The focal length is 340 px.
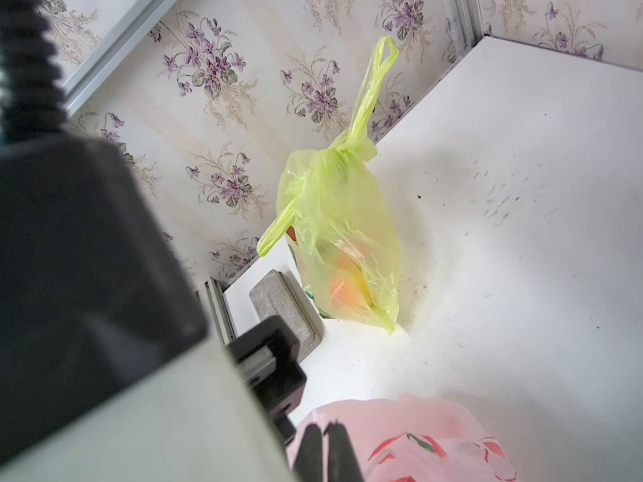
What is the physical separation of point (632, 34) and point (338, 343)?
572mm

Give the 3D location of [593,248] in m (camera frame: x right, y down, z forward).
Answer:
(0.312, 0.009, 0.388)

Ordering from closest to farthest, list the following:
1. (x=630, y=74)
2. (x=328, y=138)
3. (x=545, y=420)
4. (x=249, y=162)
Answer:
(x=545, y=420), (x=630, y=74), (x=249, y=162), (x=328, y=138)

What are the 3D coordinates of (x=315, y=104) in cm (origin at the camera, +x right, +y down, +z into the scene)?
(-1.0, -24.2, 65.5)

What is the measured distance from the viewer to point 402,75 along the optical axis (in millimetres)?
701

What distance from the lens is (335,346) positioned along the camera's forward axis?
504 millimetres

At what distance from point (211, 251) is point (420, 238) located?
17.24 inches

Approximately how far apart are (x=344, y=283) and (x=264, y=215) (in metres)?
0.35

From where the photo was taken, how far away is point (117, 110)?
522 mm

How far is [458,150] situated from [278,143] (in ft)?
1.07

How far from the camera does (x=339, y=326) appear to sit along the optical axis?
0.52 m

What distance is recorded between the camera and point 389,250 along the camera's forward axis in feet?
1.46

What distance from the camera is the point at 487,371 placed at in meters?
0.38

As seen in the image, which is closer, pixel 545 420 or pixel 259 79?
pixel 545 420

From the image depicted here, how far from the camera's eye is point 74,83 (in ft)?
1.52

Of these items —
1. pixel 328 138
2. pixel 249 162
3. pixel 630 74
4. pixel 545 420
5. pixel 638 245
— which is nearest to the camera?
pixel 545 420

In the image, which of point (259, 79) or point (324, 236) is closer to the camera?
point (324, 236)

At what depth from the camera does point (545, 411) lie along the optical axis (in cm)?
34.0

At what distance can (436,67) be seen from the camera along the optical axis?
28.54 inches

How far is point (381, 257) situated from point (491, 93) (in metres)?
0.37

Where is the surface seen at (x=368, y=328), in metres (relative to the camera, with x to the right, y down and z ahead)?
(0.068, 0.120, 0.489)

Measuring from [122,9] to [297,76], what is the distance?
272mm

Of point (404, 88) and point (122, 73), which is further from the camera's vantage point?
point (404, 88)
